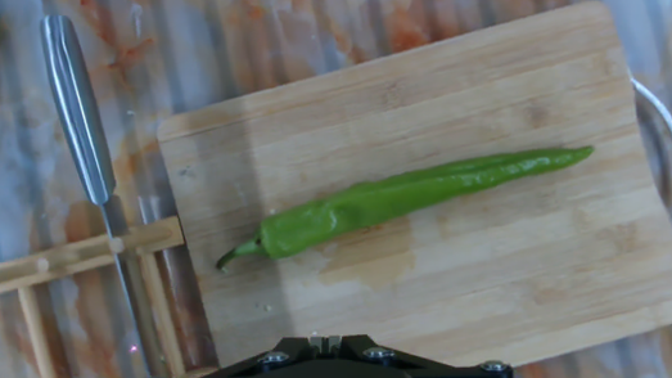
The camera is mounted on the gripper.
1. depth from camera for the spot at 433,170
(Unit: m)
0.39 m, roughly.
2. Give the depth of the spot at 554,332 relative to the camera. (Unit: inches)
Maybe 16 in.
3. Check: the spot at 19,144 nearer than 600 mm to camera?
Yes
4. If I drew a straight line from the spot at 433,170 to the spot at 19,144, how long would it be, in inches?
I get 12 in.
